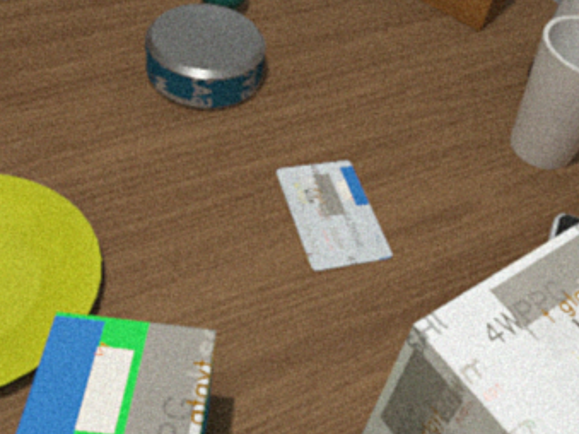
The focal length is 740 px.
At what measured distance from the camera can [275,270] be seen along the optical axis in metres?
0.450

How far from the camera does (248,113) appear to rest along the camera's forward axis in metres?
0.537

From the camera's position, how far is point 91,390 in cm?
30.3

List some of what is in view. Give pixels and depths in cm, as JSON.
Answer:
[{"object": "card", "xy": [332, 216], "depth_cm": 48.3}, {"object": "box", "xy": [520, 410], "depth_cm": 22.3}]

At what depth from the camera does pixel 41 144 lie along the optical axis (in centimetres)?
49.2

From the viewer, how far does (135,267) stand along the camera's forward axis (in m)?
0.439
